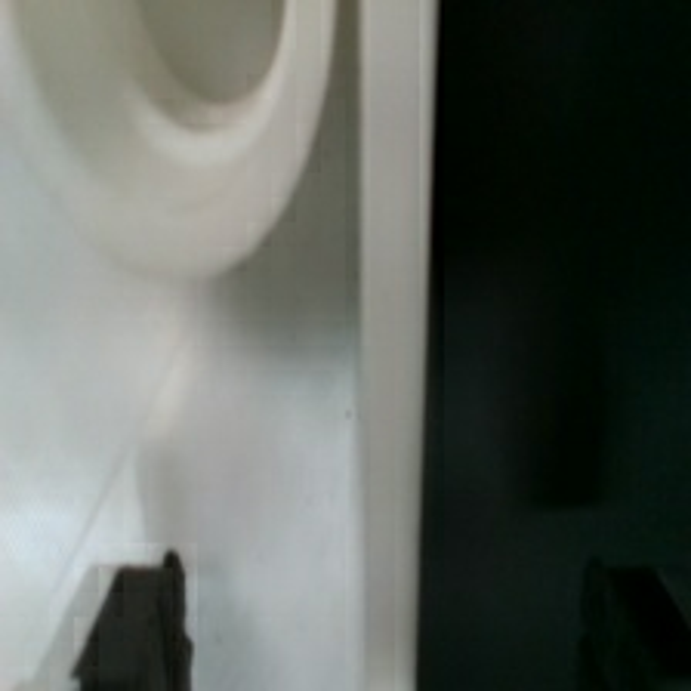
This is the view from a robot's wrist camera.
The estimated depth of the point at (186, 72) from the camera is 0.074 meters.
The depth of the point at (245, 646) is 0.100 meters.
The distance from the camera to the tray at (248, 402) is 0.088 meters.
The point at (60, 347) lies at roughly 0.085 meters from the camera.
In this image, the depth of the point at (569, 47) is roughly 0.075 meters.
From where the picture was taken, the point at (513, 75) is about 0.076 meters away.
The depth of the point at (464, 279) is 0.084 meters.
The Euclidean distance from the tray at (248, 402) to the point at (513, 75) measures 0.054 meters.
